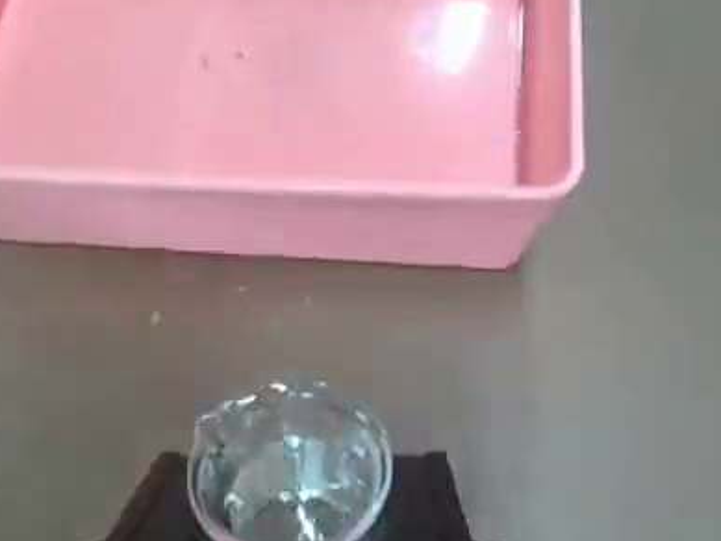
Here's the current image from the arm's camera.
foreground pick, the waste liquid container located at x=249, y=208 vs the spot at pixel x=377, y=2: waste liquid container located at x=249, y=208
estimated depth of the spot at pixel x=397, y=404 (millimetres): 321
closer to viewer the spot at pixel x=97, y=199 vs the spot at pixel x=503, y=310: spot at pixel x=97, y=199
the spot at pixel x=480, y=530 distance from viewpoint (millimetres): 301
distance the spot at pixel x=377, y=2 to the waste liquid container located at x=249, y=208 (millimetres): 177
range to the spot at pixel x=647, y=332 (millimetres): 321
Euclidean the spot at pixel x=97, y=199–the spot at pixel x=647, y=332 (millimetres): 241
